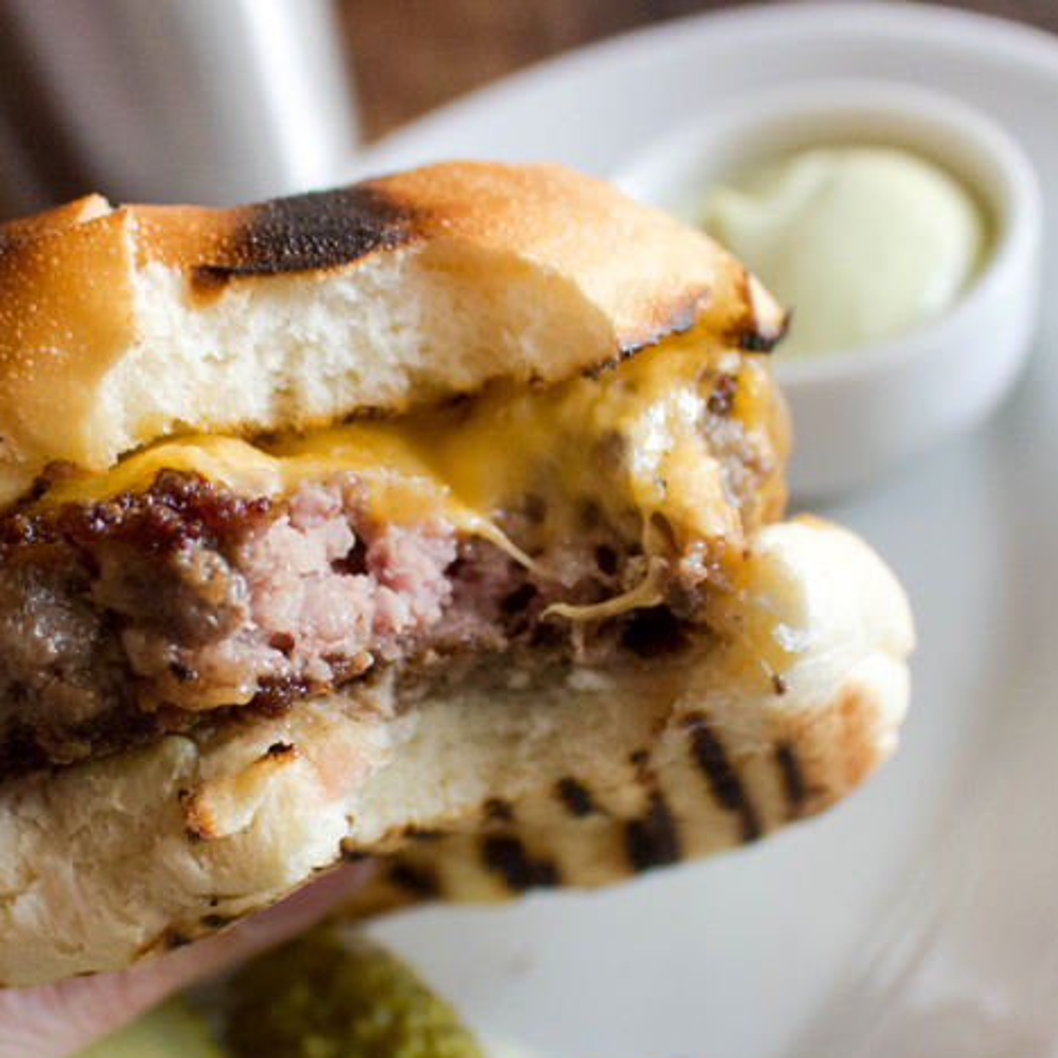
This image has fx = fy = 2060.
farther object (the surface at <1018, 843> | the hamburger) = The surface at <1018, 843>
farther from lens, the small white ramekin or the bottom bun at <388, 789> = The small white ramekin
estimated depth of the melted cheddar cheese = 177 millimeters
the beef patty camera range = 166 millimeters
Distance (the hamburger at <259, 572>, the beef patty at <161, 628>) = 9 millimeters
